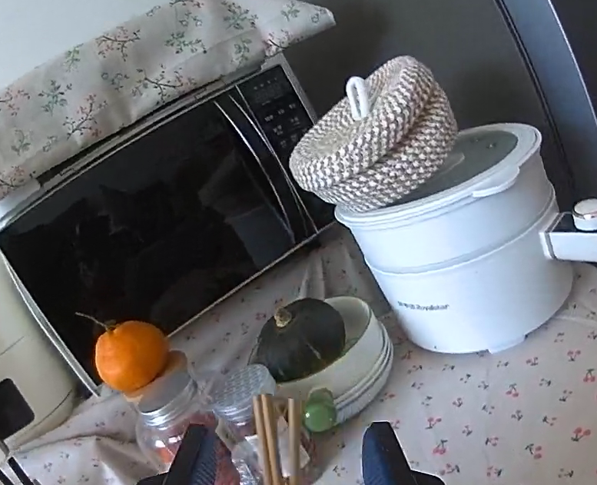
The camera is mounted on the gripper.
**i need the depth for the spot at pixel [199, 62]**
It's about 568 mm away.

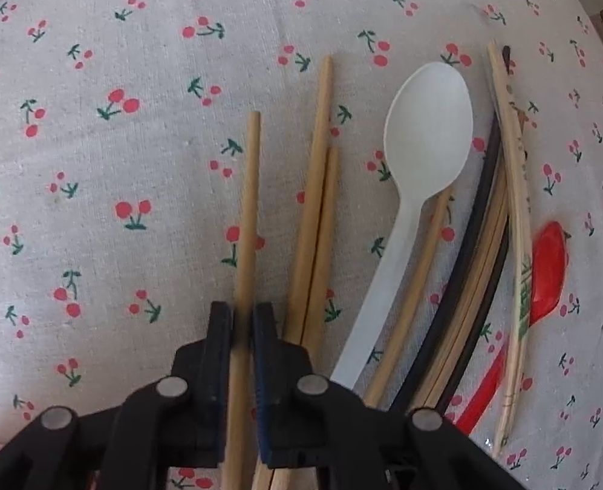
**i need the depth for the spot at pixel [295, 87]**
It's about 136 mm away.

